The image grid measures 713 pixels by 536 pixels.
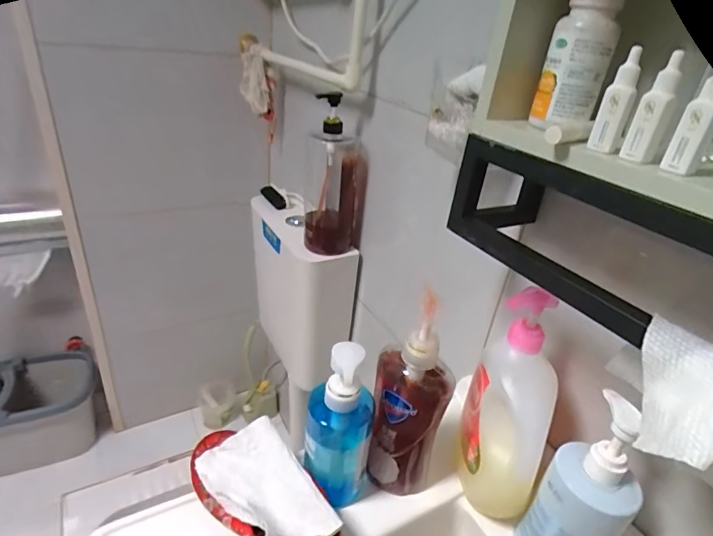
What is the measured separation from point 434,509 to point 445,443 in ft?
0.27

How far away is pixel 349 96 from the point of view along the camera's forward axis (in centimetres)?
72.6

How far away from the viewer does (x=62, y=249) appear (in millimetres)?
1185

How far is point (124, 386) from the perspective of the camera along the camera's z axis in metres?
1.51

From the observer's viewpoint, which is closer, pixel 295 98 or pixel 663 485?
pixel 663 485

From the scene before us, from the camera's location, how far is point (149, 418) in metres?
1.54

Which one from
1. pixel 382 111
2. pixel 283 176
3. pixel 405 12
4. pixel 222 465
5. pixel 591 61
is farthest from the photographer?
pixel 283 176

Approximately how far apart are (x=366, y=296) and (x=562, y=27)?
63.0 cm

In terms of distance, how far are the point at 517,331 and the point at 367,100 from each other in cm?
47.5

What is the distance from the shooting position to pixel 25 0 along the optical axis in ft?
3.17

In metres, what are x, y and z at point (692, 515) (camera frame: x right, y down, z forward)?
(0.319, 0.235, 0.410)

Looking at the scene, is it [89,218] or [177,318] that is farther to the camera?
[177,318]

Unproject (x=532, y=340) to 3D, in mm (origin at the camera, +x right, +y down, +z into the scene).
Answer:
(183, 75, 449)

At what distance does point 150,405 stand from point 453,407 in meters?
1.30

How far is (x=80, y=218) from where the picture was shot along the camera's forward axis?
1.26m

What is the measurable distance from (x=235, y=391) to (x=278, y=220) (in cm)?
85.2

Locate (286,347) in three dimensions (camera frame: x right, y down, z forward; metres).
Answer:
(-0.185, 0.210, 1.141)

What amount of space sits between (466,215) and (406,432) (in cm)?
23.4

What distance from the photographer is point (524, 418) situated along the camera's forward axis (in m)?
0.43

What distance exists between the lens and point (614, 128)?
0.31 metres

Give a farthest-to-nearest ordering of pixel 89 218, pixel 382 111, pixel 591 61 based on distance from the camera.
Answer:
1. pixel 89 218
2. pixel 382 111
3. pixel 591 61

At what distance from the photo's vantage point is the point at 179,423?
148.7cm

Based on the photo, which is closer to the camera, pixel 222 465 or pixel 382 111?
pixel 222 465
